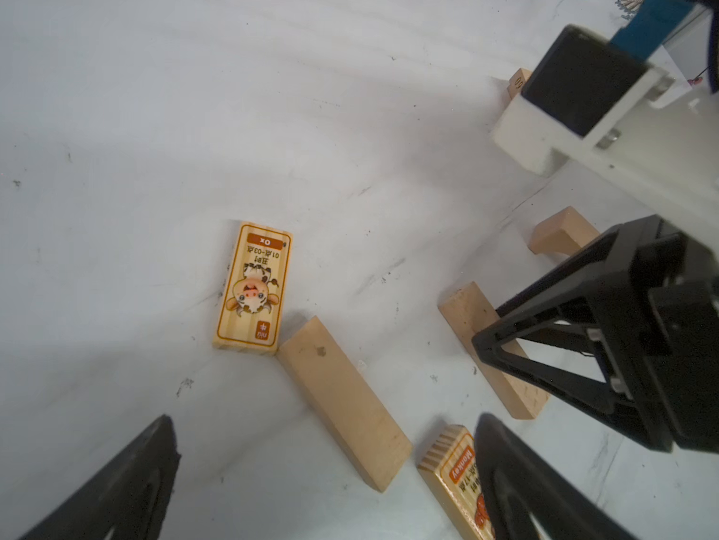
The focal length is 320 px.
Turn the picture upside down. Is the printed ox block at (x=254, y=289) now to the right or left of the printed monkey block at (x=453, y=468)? Right.
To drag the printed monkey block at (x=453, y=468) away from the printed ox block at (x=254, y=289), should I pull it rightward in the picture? Yes.
